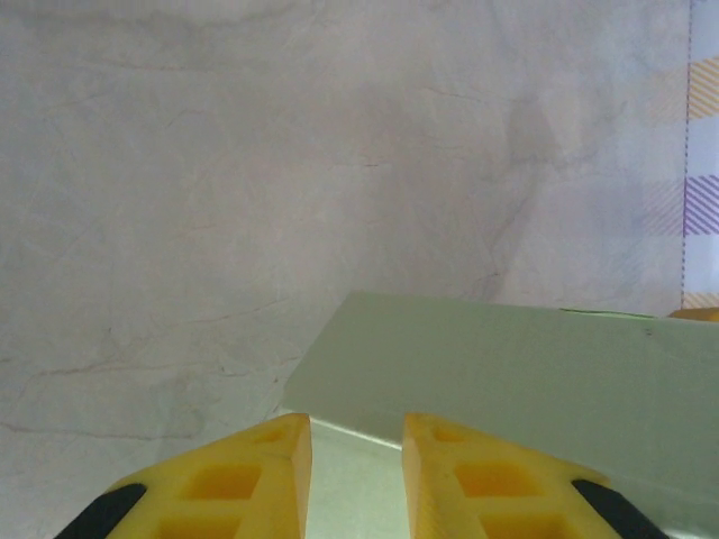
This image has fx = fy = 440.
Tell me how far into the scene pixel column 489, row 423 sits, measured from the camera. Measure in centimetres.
About 9.8 centimeters.
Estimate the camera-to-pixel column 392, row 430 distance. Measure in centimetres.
About 10.6 centimeters.
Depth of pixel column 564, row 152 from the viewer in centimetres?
About 35.7 centimeters.
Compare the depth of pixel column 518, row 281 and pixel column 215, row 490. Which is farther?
Pixel column 518, row 281.
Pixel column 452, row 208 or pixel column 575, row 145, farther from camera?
Pixel column 575, row 145.
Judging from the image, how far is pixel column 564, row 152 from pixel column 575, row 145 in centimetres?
About 2.2 centimeters.
